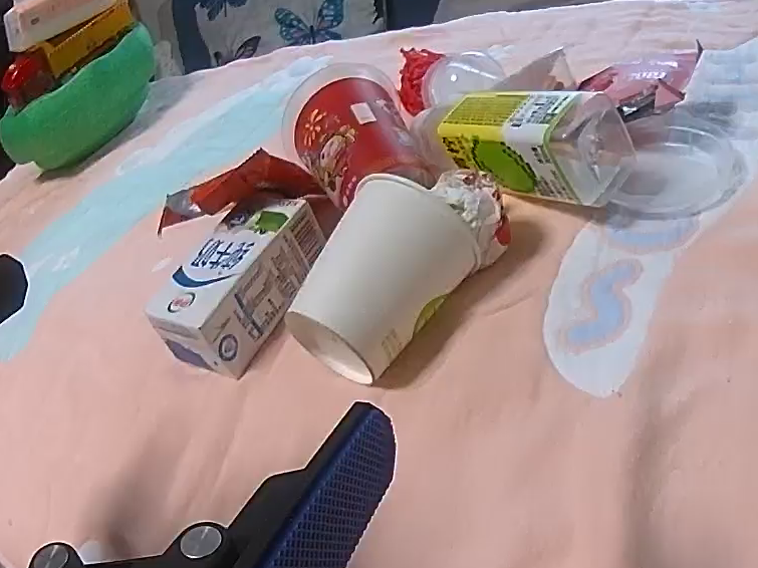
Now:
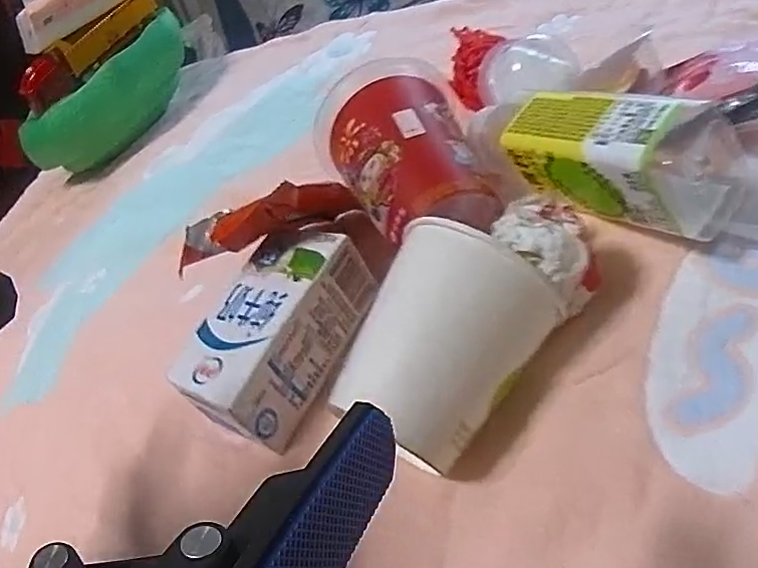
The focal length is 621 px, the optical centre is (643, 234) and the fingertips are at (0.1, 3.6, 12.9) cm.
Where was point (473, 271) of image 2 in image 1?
[409, 214]
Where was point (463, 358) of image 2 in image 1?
[397, 282]
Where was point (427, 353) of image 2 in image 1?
[368, 277]
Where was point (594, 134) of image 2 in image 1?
[511, 119]
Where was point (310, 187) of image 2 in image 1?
[278, 160]
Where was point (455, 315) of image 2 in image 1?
[393, 245]
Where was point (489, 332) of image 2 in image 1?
[419, 260]
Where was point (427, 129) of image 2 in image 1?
[377, 118]
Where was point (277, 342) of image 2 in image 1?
[243, 280]
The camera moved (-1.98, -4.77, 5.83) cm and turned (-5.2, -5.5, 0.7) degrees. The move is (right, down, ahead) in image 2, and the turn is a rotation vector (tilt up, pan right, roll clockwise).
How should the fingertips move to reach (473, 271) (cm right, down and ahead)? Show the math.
In image 1: (409, 214)
Lens distortion: small
Corrected for the turn = (409, 214) rotated by (5.2, 5.5, -0.7) degrees = (473, 161)
Disparity in y = 161 - 271 = -110 px
Pixels from centre = 161 - 234 = -73 px
Depth = (focal length * move down - pixels from centre * move ahead) / disparity = (621 * (-4.77) - (-73) * 5.83) / (-110) = (-2962.17 - (-425.59)) / (-110) = -2536.58 / (-110) = 23.1 cm
Right of the camera ~ -6.5 cm
Down from the camera ~ 1.4 cm
From the fingertips = (right, down, depth) - fingertips = (-6.5, 1.4, 23.1) - (0.1, 3.6, 12.9) = (-6.6, -2.2, 10.2) cm
Is that point where the fingertips would close? no
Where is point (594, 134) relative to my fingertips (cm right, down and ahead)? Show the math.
In image 1: (511, 119)
Lens distortion: small
Corrected for the turn = (511, 119) rotated by (5.2, 5.5, -0.7) degrees = (568, 63)
Disparity in y = 63 - 134 = -71 px
Pixels from centre = 63 - 234 = -171 px
Depth = (focal length * move down - pixels from centre * move ahead) / disparity = (621 * (-4.77) - (-171) * 5.83) / (-71) = (-2962.17 - (-996.93)) / (-71) = -1965.24 / (-71) = 27.7 cm
Right of the camera = (x - centre x) * depth / focal length = (594 - 643) * 27.7 / 621 = -2.2 cm
Down from the camera = (y - centre y) * depth / focal length = (134 - 234) * 27.7 / 621 = -4.5 cm
From the fingertips = (right, down, depth) - fingertips = (-2.2, -4.5, 27.7) - (0.1, 3.6, 12.9) = (-2.3, -8.1, 14.8) cm
Is that point where the fingertips would close? no
